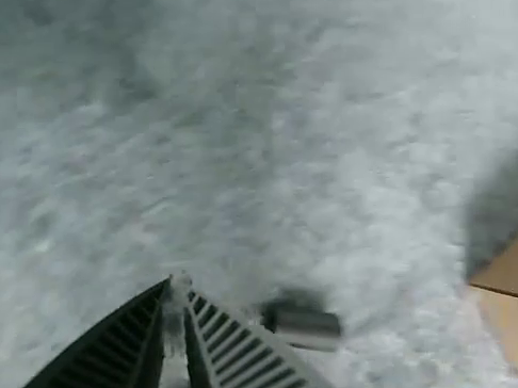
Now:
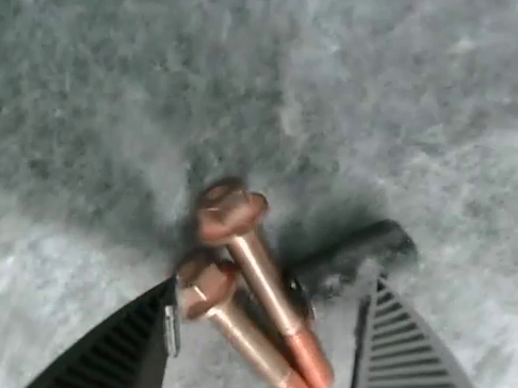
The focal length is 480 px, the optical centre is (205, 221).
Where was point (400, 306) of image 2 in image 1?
on the gripper
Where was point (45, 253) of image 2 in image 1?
out of view
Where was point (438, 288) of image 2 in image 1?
out of view
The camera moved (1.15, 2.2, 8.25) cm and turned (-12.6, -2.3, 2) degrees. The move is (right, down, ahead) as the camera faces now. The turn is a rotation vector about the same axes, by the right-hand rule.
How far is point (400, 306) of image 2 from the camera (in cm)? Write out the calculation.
Same point in image 1: it moves with the camera, so can't triangulate
Depth: about 10.8 cm
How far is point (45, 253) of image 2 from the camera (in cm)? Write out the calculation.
Same point in image 1: out of view, so can't triangulate
Depth: about 12.8 cm
